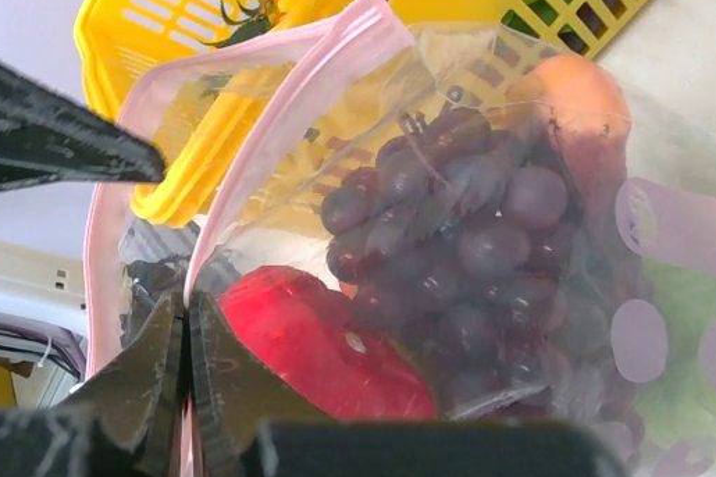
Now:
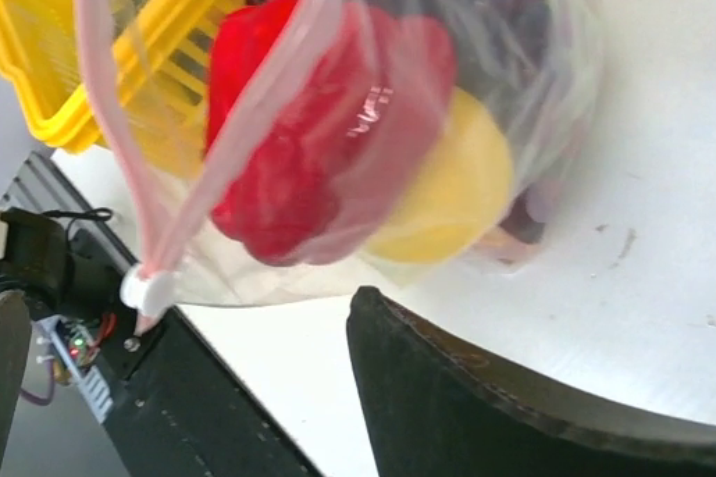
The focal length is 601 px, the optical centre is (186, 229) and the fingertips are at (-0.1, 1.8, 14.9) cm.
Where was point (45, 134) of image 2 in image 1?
[146, 212]
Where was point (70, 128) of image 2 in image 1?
[169, 204]
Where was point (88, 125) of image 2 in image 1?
[186, 200]
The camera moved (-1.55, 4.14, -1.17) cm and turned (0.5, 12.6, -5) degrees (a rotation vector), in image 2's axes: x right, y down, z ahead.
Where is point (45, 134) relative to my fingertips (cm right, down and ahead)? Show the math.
Same point in image 1: (146, 212)
Lens distortion: small
Without the rotation = (146, 212) rotated by (-0.5, -12.6, 5) degrees = (11, 207)
Parallax in y = 207 - 134 = 73 px
Pixels from centre = 207 - 229 = -22 px
Depth = (focal length * move down - pixels from centre * move ahead) / parallax = (601 * 4.14 - (-22) * (-1.17)) / 73 = (2488.14 - 25.74) / 73 = 2462.4 / 73 = 33.7 cm
Right of the camera = (x - centre x) * depth / focal length = (45 - 186) * 33.7 / 601 = -7.9 cm
Down from the camera = (y - centre y) * depth / focal length = (134 - 229) * 33.7 / 601 = -5.3 cm
From the fingertips = (right, down, depth) - fingertips = (-7.9, -5.3, 33.7) - (-0.1, 1.8, 14.9) = (-7.8, -7.1, 18.8) cm
Is that point where the fingertips would close? no
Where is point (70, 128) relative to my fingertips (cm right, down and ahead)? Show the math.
Same point in image 1: (169, 204)
Lens distortion: small
Without the rotation = (169, 204) rotated by (-0.5, -12.6, 5) degrees = (36, 201)
Parallax in y = 201 - 128 = 73 px
Pixels from centre = 201 - 229 = -28 px
Depth = (focal length * move down - pixels from centre * move ahead) / parallax = (601 * 4.14 - (-28) * (-1.17)) / 73 = (2488.14 - 32.76) / 73 = 2455.38 / 73 = 33.6 cm
Right of the camera = (x - centre x) * depth / focal length = (70 - 186) * 33.6 / 601 = -6.5 cm
Down from the camera = (y - centre y) * depth / focal length = (128 - 229) * 33.6 / 601 = -5.6 cm
From the fingertips = (right, down, depth) - fingertips = (-6.5, -5.6, 33.6) - (-0.1, 1.8, 14.9) = (-6.4, -7.4, 18.7) cm
Is that point where the fingertips would close? no
